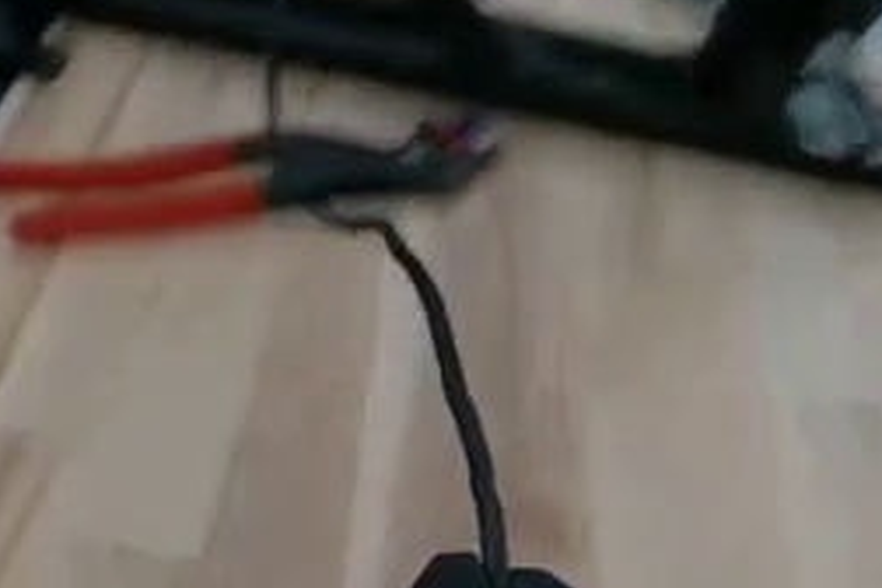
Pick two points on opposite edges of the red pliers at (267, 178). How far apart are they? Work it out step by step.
Actual size ≈ 20.0 cm
Opposite edges: (59, 197), (491, 159)
Apparent size = sqrt((491 - 59)^2 + (197 - 159)^2) = 434 px
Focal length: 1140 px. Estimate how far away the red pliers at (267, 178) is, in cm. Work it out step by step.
Distance = focal length * actual size / apparent size = 1140 * 20.0 / 434 = 52.5 cm
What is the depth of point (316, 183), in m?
0.500
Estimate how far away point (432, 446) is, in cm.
42.0
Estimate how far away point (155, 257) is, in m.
0.461
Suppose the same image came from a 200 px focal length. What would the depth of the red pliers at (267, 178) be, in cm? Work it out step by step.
Distance = focal length * actual size / apparent size = 200 * 20.0 / 434 = 9.2 cm
